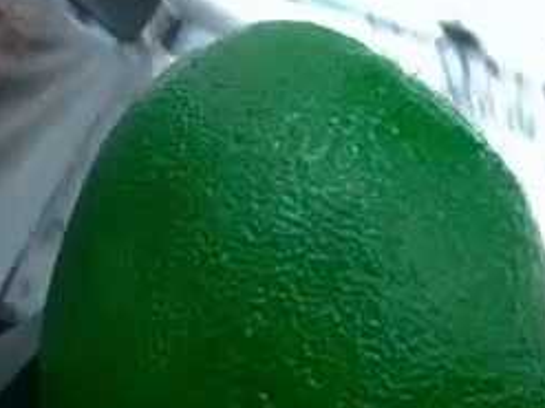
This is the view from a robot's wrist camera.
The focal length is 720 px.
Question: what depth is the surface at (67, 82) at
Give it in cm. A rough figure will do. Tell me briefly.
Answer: Maybe 228 cm.

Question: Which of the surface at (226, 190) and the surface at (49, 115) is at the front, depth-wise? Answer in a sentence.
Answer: I'd say the surface at (226, 190).

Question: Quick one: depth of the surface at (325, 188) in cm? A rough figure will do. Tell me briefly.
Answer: Somewhere near 8 cm.

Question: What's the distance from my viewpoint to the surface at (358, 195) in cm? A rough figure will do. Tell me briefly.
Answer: 8 cm, roughly.

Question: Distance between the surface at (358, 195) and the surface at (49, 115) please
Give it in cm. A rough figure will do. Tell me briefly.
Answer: Just about 233 cm.

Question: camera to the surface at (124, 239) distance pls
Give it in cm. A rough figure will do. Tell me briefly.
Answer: Around 8 cm.

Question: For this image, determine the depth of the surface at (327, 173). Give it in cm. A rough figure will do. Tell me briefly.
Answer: Around 8 cm.

